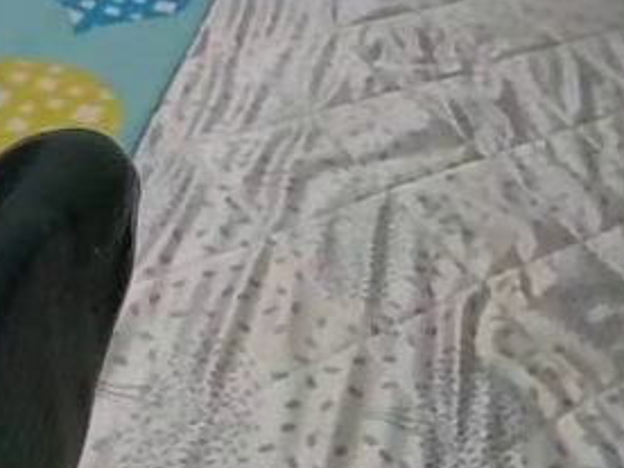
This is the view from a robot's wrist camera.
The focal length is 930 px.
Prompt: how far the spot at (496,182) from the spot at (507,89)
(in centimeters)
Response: 12.0cm

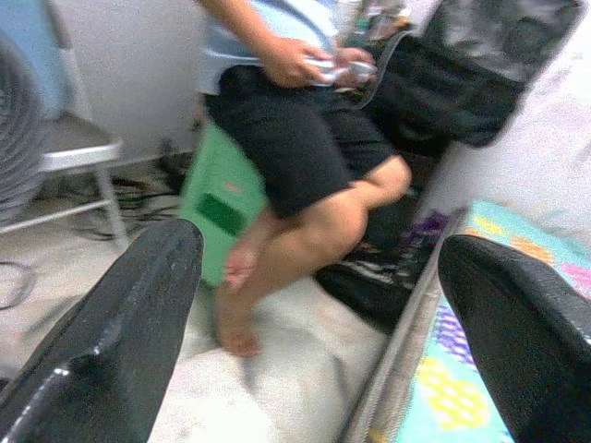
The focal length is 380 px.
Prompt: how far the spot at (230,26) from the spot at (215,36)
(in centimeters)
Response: 11.2cm

